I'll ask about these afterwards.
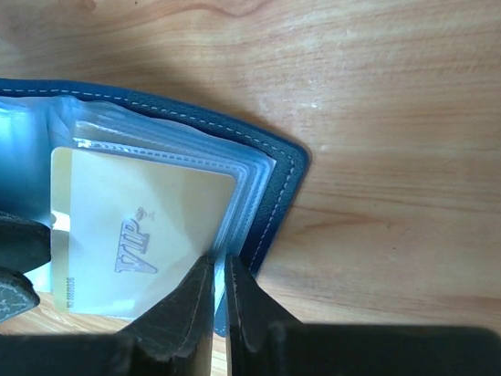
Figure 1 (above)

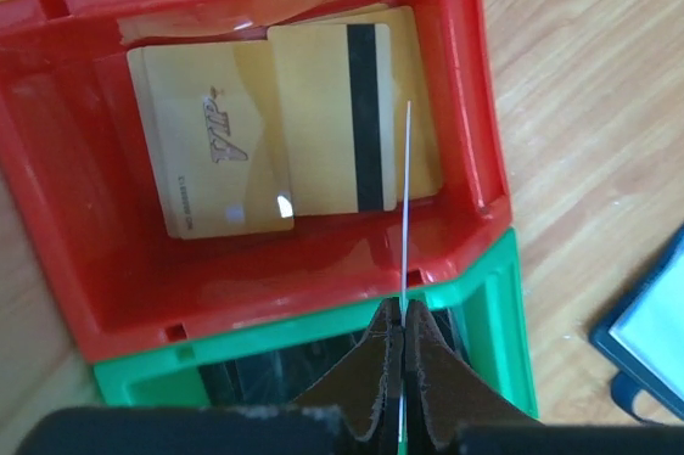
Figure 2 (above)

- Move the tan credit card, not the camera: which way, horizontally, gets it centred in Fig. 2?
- Right.
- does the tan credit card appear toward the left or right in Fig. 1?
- Left.
